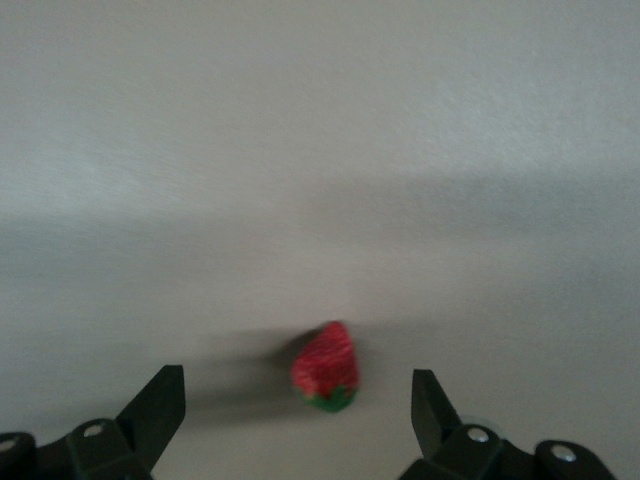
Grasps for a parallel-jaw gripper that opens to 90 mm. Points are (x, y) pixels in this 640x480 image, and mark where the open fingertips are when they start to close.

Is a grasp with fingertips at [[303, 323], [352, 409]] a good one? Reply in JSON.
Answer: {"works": true}

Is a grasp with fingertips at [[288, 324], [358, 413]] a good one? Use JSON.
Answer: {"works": true}

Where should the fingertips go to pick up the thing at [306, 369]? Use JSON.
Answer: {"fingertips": [[273, 374], [378, 358]]}

